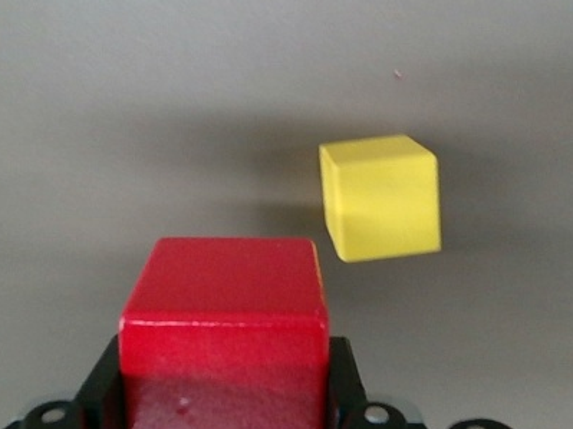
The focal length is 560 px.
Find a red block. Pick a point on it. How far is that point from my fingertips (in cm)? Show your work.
Where the fingertips would meet: pixel (229, 365), depth ≈ 16.4 cm
Red block: pixel (223, 324), depth ≈ 13.6 cm
Forward = object depth - fingertip depth = 13.6 - 16.4 = -2.8 cm
Right of the fingertips ≈ 0.0 cm
Down from the fingertips ≈ -2.1 cm
Distance = sqrt(forward^2 + right^2 + down^2) = sqrt((-2.8)^2 + 0.0^2 + (-2.1)^2) = 3.5 cm
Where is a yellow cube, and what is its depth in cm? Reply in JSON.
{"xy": [379, 181], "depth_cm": 26.4}
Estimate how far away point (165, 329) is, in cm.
13.6
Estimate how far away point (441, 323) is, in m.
0.336
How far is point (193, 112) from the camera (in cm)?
29.9
